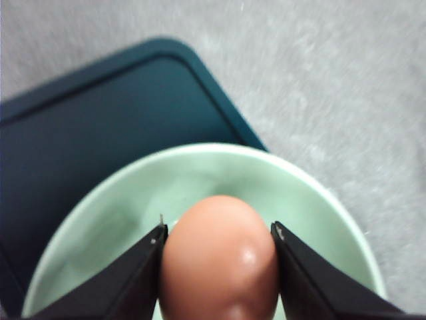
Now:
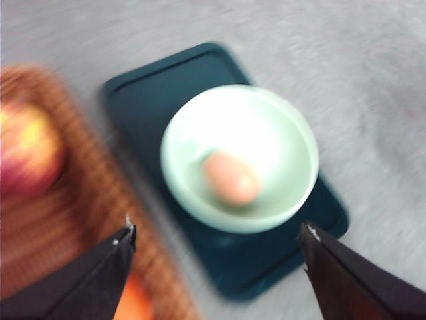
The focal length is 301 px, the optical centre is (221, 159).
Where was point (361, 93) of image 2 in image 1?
[413, 115]
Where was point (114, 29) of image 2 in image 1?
out of view
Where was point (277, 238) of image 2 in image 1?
out of view
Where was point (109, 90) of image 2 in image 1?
out of view
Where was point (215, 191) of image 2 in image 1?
out of view
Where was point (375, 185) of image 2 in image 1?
out of view
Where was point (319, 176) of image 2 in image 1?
hidden
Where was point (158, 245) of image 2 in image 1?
out of view
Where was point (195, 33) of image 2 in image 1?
[135, 20]
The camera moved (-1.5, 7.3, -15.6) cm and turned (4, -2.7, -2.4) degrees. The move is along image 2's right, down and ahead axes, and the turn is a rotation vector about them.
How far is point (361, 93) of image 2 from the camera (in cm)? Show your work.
In image 1: (413, 115)
Lens distortion: small
Corrected for the turn = (413, 115) rotated by (-4, 2.7, 2.4) degrees = (433, 144)
Parallax in x = 433 - 361 = 72 px
Pixels from centre = 433 - 221 = 212 px
Depth = (focal length * move right - pixels from centre * move ahead) / parallax = (301 * (-1.5) - 212 * (-15.6)) / 72 = (-451.5 - (-3307.2)) / 72 = 2855.7 / 72 = 39.7 cm
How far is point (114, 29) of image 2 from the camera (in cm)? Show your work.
In image 1: out of view, so can't triangulate
Estimated depth: about 36.6 cm
